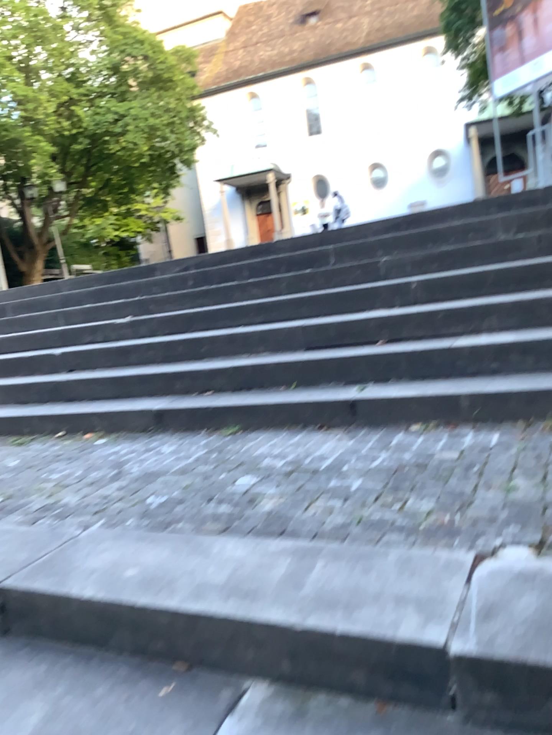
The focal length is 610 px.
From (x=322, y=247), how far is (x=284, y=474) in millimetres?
2557

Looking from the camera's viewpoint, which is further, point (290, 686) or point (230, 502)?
point (230, 502)

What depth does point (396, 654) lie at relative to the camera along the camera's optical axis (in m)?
1.14

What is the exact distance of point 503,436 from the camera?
2.31 metres

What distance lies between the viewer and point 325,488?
2090 millimetres

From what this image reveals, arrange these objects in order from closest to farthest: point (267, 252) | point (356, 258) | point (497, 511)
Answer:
point (497, 511) < point (356, 258) < point (267, 252)

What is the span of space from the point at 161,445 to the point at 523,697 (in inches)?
92.2

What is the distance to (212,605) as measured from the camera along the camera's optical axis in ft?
4.53

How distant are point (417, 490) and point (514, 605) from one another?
73 centimetres

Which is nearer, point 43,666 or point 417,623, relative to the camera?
point 417,623

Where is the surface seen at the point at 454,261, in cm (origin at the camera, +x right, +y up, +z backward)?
(109, 60, -368)

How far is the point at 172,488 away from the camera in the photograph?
2330 millimetres

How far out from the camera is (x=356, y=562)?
4.89 ft

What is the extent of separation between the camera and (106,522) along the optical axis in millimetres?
2035

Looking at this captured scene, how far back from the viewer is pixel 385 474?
84.5 inches

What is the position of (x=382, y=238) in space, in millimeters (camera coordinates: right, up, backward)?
(780, 879, -4402)

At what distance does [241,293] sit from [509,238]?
179cm

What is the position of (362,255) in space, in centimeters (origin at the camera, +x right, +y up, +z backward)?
(62, 73, -427)

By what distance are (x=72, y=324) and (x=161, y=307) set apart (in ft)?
2.72

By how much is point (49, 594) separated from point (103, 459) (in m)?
1.42

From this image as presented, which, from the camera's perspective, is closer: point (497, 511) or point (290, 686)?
point (290, 686)

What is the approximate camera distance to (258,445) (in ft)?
9.47

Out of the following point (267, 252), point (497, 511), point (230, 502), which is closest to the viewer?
point (497, 511)
